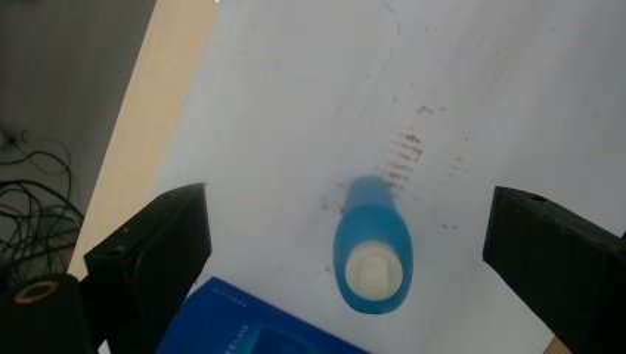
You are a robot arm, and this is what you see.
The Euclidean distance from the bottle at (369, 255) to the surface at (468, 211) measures 0.23 m.
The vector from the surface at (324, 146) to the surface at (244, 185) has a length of 0.11 m.
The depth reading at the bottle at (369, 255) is 0.19 m.
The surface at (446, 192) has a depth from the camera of 0.37 m.
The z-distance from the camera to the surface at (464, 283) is 0.38 m.
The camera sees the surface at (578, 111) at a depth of 0.34 m.
